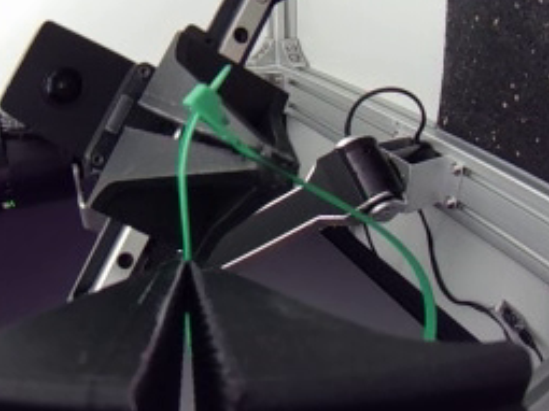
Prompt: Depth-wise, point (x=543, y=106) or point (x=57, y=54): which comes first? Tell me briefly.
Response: Of the two, point (x=543, y=106) and point (x=57, y=54), the one nearest the camera is point (x=57, y=54).

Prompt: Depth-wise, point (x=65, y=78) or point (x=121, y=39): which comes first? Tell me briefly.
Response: Of the two, point (x=65, y=78) and point (x=121, y=39), the one nearest the camera is point (x=65, y=78).

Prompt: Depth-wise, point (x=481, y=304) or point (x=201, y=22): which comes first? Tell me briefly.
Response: Of the two, point (x=481, y=304) and point (x=201, y=22), the one nearest the camera is point (x=481, y=304).

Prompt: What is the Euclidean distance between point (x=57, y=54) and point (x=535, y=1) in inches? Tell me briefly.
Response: Point (x=535, y=1) lies at a distance from point (x=57, y=54) of about 15.9 inches.

